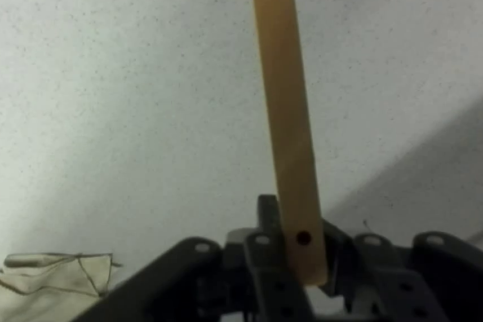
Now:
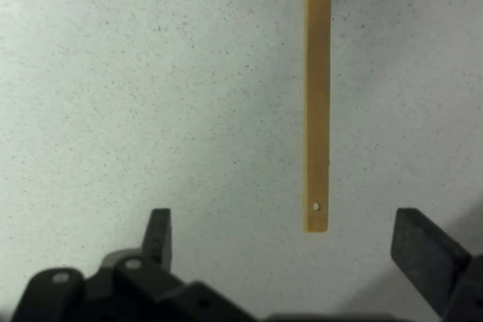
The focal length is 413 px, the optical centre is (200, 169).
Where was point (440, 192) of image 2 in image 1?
[388, 126]
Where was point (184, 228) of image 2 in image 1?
[110, 176]
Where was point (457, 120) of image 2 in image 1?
[411, 47]
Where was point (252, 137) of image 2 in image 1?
[174, 74]
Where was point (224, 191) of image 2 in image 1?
[149, 136]
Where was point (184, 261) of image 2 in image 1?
[116, 208]
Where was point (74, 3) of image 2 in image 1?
out of view
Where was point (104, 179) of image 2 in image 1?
[4, 128]
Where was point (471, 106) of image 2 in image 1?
[427, 30]
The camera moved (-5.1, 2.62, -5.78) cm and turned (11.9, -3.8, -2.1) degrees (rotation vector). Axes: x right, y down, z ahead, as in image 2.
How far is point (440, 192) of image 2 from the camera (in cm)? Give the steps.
In image 1: (388, 126)
Lens distortion: small
With the camera's turn undone = (388, 126) rotated by (-11.9, 3.8, 2.1) degrees = (422, 220)
Parallax in y = 220 - 192 = 28 px
Pixels from centre = 220 - 169 = 51 px
Depth = (focal length · move down - pixels from centre · move ahead) / parallax = (413 · 2.62 - 51 · (-5.78)) / 28 = (1082.06 - (-294.78)) / 28 = 1376.84 / 28 = 49.2 cm
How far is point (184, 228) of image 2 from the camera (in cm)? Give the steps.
In image 1: (110, 176)
Lens distortion: small
With the camera's turn undone = (110, 176) rotated by (-11.9, 3.8, 2.1) degrees = (135, 260)
Parallax in x = 135 - 184 = -49 px
Pixels from centre = 135 - 200 = -65 px
Depth = (focal length · move right - pixels from centre · move ahead) / parallax = (413 · (-5.1) - (-65) · (-5.78)) / (-49) = (-2106.3 - 375.7) / (-49) = -2482 / (-49) = 50.7 cm
